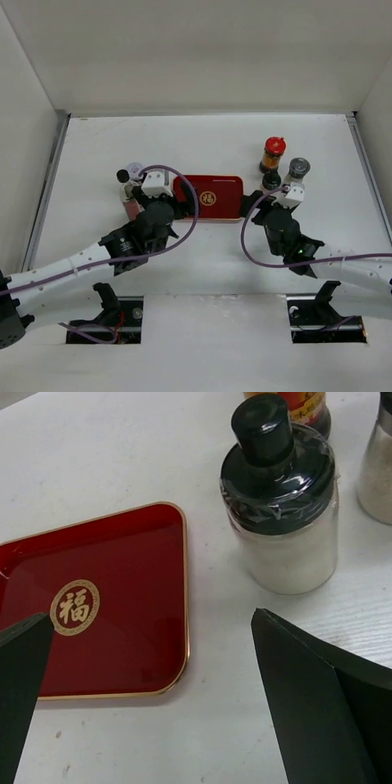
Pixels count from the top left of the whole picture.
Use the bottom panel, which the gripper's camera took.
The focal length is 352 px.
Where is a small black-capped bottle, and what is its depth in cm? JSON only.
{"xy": [282, 508], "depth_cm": 17.0}
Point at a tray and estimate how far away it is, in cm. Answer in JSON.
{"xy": [90, 606], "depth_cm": 32.2}
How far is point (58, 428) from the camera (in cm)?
47.3
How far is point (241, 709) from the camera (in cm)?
23.8
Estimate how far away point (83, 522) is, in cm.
34.6
